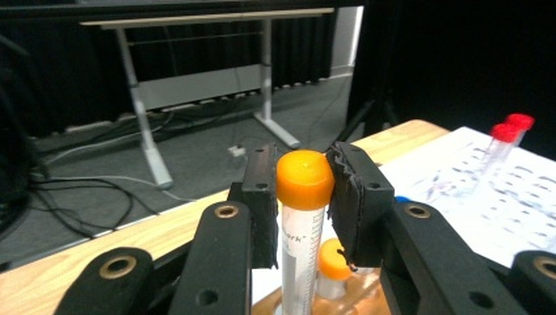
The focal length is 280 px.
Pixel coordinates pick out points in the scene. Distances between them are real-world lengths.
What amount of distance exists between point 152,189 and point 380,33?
1286mm

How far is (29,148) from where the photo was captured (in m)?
1.15

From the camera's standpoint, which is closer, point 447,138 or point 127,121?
point 447,138

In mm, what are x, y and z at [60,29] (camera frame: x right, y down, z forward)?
(-1149, -680, 1499)

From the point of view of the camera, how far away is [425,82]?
1.25 m

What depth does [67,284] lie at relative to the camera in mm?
290

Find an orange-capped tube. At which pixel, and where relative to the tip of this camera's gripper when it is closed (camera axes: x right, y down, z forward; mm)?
(302, 197), offset (-3, 6, -20)

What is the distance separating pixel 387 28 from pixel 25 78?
185.1 centimetres

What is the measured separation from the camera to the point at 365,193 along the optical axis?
2.90 inches

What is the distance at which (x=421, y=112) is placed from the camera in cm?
132.2

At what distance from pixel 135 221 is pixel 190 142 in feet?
2.10

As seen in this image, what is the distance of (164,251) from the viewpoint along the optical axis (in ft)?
1.07

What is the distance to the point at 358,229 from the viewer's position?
0.08m

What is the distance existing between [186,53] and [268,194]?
1.87 meters

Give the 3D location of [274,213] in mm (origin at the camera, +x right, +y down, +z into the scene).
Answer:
(-1, 16, 79)

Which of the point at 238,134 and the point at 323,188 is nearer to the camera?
the point at 323,188

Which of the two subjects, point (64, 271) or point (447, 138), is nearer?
point (64, 271)

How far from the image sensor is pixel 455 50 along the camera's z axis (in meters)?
1.07
